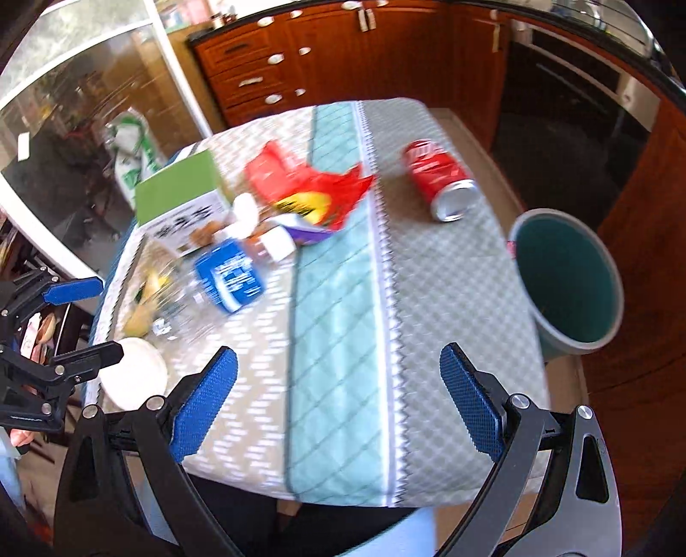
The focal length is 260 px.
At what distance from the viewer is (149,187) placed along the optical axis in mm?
216

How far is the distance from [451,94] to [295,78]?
826mm

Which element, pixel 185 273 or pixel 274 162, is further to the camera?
pixel 274 162

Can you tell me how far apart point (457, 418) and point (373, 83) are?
56.19 inches

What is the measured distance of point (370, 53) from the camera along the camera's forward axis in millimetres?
930

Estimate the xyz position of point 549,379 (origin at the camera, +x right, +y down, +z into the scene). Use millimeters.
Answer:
(604, 298, 533)

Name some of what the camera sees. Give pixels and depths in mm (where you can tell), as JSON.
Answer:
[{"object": "bottle", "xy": [227, 279], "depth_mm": 209}, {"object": "box", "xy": [180, 193], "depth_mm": 217}, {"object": "cup", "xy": [133, 373], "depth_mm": 222}, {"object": "teal bin", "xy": [575, 279]}, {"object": "can", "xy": [442, 176], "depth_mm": 241}]

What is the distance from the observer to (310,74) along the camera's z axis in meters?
1.027

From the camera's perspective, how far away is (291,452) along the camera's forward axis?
177 mm

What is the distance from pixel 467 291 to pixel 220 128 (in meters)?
1.508

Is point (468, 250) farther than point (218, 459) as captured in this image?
Yes

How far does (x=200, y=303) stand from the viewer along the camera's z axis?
266mm

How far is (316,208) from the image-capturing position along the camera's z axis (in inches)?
11.41

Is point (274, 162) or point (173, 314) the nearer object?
point (173, 314)

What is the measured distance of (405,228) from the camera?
27.3 cm

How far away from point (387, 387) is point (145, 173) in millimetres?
1195

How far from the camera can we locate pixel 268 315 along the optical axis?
9.65 inches

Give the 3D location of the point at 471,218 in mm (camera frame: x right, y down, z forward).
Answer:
(148, -65, 265)
